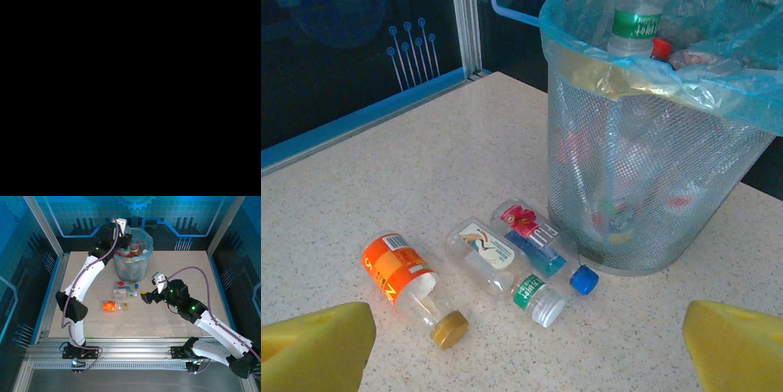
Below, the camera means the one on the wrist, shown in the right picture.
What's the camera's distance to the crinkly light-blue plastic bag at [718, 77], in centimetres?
20
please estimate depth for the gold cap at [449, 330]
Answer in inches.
13
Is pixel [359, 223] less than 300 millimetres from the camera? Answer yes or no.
no
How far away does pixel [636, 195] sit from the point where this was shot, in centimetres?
31
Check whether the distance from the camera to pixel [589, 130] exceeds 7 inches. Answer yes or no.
yes
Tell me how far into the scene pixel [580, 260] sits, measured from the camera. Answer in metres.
0.43
